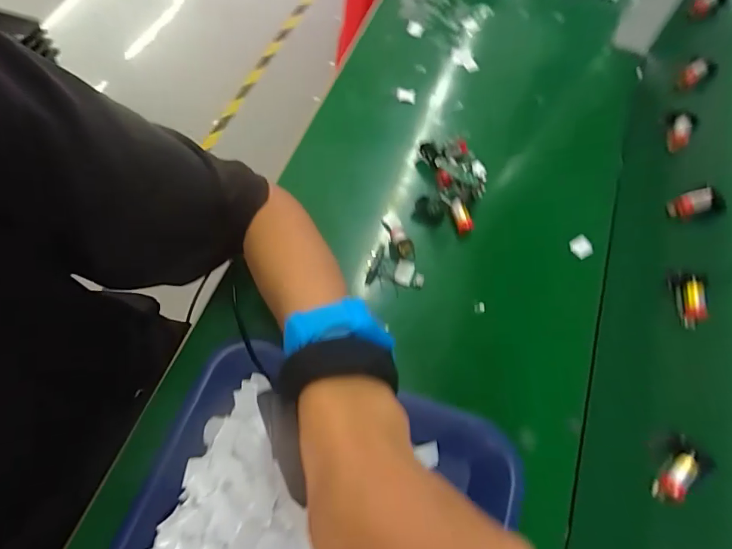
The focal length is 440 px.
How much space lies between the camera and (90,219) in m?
0.31

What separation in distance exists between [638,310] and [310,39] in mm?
1443

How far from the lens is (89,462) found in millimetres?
389

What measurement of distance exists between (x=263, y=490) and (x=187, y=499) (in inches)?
2.14

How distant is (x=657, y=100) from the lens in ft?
1.74

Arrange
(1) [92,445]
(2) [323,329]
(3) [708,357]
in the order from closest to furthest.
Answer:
(2) [323,329] < (1) [92,445] < (3) [708,357]

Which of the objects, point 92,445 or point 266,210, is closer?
point 266,210

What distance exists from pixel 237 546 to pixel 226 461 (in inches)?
2.22

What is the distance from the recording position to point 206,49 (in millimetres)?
1448

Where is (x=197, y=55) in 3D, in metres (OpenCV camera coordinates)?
(-0.573, -0.741, 1.454)

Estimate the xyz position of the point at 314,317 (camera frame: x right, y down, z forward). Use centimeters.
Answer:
(-2.9, 2.4, 23.9)

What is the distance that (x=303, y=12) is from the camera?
1698mm

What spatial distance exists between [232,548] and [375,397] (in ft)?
0.60

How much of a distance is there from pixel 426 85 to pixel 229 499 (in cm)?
47.1

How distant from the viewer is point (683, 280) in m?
0.42

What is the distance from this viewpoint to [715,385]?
1.06 m

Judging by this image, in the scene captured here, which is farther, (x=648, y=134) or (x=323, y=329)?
(x=648, y=134)

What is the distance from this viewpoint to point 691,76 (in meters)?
0.55

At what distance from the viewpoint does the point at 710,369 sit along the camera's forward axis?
3.542 ft

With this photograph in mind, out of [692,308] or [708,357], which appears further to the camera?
[708,357]

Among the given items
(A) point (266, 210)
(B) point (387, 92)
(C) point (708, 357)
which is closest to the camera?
(A) point (266, 210)

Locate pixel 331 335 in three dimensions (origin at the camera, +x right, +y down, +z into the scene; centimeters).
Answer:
(-1.9, 3.2, 23.3)

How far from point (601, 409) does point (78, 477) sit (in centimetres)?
116.2
